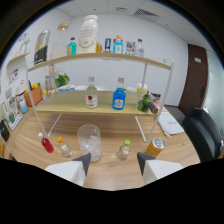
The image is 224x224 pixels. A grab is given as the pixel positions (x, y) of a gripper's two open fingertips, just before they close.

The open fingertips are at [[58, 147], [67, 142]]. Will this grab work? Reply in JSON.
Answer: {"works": true}

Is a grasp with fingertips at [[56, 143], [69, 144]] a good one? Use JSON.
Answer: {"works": true}

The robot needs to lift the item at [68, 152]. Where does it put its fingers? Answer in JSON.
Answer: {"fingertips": [[55, 148], [70, 141]]}

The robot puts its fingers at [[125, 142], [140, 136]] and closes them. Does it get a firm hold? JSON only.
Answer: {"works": false, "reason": "finger_hits_object"}

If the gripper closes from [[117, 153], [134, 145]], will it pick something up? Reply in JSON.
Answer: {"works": true}

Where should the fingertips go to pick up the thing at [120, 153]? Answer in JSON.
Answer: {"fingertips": [[118, 149], [132, 148]]}

